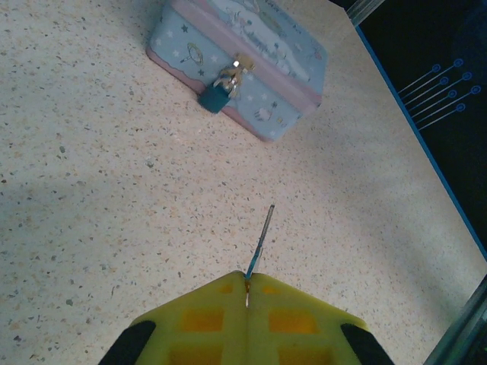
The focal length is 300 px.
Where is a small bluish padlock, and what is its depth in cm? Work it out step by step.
Location: (218, 93)
Endpoints: (219, 76), (237, 92)
Span in pixels = √((237 − 219)² + (92 − 76)²) = 24 px
Actual span ≈ 2.4 cm
Depth = focal length × actual span / span in pixels = 300 × 2.4 / 24 = 30.0 cm
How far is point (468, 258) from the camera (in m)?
0.55
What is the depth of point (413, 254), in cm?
44.0
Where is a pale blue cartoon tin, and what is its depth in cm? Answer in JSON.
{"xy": [198, 36], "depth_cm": 26.4}
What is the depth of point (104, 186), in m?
0.22
